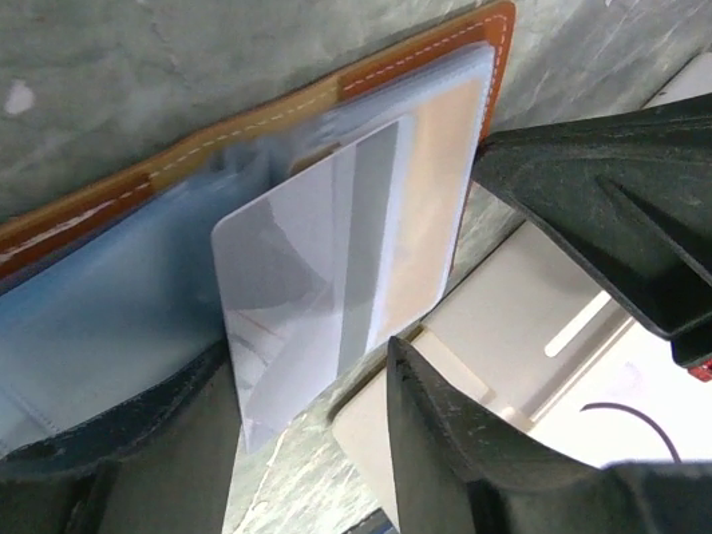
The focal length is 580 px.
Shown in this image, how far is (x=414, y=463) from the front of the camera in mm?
82

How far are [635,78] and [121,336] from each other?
225 millimetres

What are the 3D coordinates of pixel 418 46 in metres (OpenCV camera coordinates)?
(0.014, -0.049, 0.131)

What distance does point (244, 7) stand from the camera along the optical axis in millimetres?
96

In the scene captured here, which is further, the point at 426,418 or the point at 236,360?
the point at 236,360

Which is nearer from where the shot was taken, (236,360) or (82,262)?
(82,262)

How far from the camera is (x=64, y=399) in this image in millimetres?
109

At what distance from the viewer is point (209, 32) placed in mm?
95

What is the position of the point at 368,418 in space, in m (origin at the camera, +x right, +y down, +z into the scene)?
(0.005, 0.061, 0.231)

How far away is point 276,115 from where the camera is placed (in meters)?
0.11

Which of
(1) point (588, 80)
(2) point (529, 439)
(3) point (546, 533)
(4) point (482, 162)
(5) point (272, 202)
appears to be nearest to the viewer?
(3) point (546, 533)

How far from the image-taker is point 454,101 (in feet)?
0.46

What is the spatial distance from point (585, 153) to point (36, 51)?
135 millimetres

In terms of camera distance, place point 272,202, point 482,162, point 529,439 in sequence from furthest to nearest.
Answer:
point 482,162 → point 272,202 → point 529,439

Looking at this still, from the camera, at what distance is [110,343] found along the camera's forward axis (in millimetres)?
111

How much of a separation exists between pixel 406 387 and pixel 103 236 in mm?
61

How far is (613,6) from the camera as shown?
188 millimetres

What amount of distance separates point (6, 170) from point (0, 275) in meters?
0.02

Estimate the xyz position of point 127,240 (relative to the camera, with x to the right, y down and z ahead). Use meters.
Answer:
(-0.041, -0.005, 0.103)

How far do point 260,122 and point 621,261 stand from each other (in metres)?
0.12

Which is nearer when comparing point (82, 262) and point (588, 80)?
point (82, 262)

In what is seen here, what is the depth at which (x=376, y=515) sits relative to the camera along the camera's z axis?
45.0 centimetres

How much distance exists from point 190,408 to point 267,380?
0.06 metres
